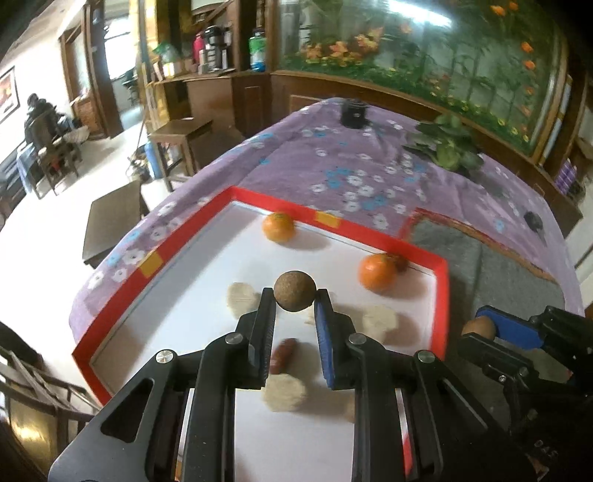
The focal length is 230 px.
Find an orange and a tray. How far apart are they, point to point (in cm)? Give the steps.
Orange: at (278, 225), depth ≈ 22.5 cm
Tray: at (171, 303), depth ≈ 18.2 cm
Gap in the image plane ≈ 12.1 cm
Depth gap = 22.5 - 18.2 = 4.3 cm
Straight-line distance = sqrt(gap in the image plane^2 + depth gap^2) = sqrt(12.1^2 + 4.3^2) = 12.8 cm
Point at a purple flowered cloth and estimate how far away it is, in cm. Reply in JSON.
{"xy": [359, 176], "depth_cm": 34.0}
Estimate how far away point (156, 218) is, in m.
0.250
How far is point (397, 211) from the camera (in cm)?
29.2
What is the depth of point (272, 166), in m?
0.345
